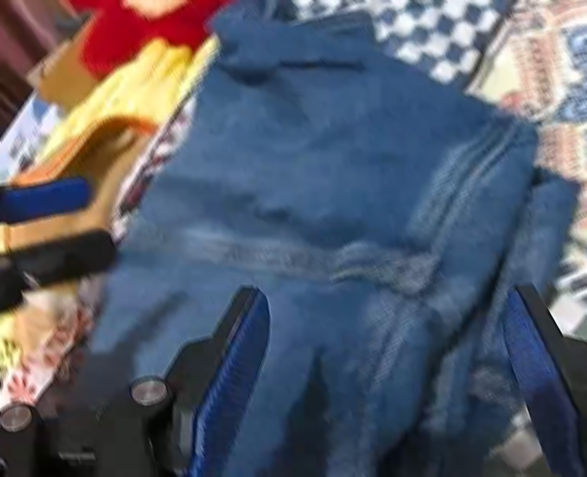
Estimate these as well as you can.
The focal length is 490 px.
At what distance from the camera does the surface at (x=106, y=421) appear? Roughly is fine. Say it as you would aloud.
Eight centimetres

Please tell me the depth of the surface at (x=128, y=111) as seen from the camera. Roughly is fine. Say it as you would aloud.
Thirty-six centimetres

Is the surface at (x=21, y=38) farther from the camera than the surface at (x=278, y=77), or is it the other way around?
The surface at (x=21, y=38)

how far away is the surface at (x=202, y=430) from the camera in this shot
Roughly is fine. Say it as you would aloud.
Eight centimetres

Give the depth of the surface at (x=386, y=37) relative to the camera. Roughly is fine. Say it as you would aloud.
Twenty-nine centimetres

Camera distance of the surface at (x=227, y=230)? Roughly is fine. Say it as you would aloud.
Twenty-three centimetres

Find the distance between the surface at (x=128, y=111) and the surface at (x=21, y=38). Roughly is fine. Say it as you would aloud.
One hundred thirty-three centimetres

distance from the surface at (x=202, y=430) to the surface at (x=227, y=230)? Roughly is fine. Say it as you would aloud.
Sixteen centimetres

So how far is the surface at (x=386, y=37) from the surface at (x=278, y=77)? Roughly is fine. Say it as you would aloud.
Ten centimetres

